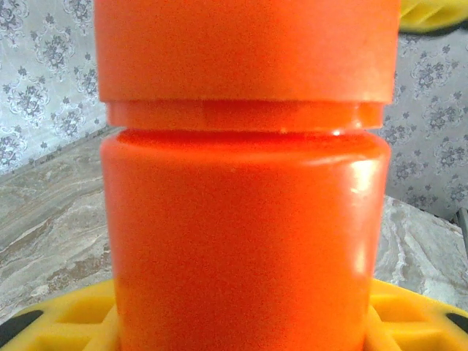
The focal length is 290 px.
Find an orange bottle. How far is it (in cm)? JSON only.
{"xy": [246, 171], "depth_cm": 4.3}
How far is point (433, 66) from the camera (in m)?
0.52
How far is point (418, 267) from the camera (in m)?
0.46
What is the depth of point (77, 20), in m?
0.46
